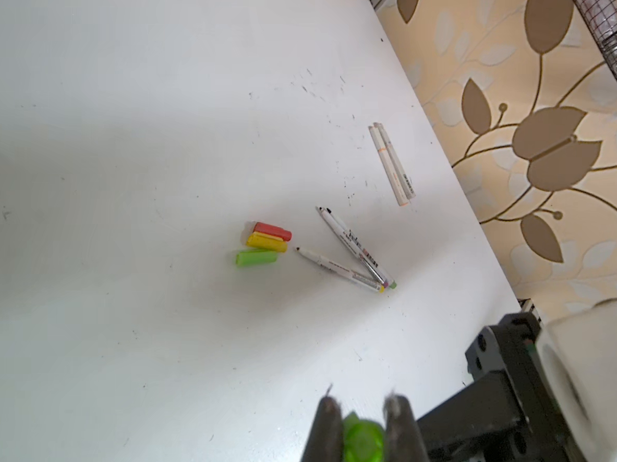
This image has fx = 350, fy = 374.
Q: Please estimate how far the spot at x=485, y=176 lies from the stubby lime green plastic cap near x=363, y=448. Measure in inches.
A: 29.2
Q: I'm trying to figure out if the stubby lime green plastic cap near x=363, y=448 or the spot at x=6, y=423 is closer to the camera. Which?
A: stubby lime green plastic cap near x=363, y=448
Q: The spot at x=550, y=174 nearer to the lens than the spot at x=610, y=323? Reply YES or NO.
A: NO
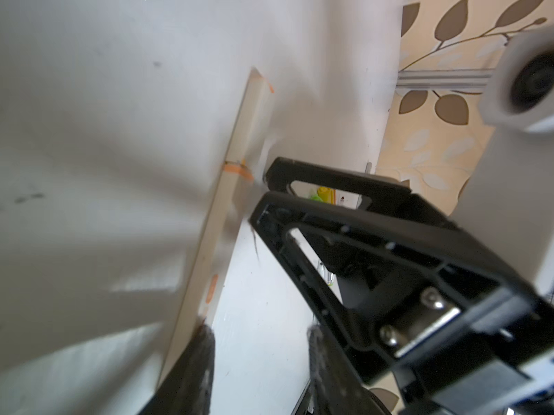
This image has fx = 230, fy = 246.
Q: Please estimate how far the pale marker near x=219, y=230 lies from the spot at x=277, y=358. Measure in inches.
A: 7.4
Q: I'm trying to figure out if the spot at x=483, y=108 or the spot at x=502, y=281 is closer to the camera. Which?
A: spot at x=502, y=281
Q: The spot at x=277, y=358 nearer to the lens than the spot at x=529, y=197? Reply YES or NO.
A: NO
